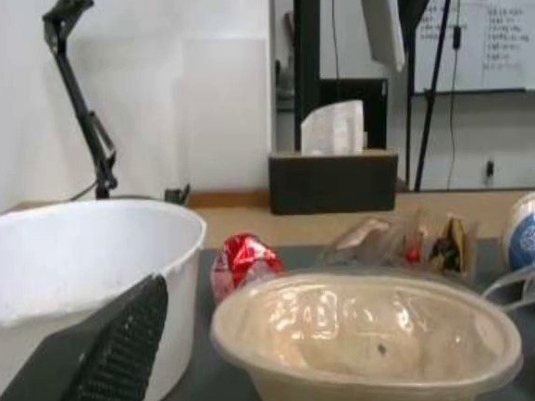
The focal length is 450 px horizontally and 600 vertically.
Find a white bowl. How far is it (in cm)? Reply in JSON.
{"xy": [364, 360], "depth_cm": 35.6}
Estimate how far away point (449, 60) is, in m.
2.666
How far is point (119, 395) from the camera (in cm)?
9.2
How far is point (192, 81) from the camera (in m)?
0.796
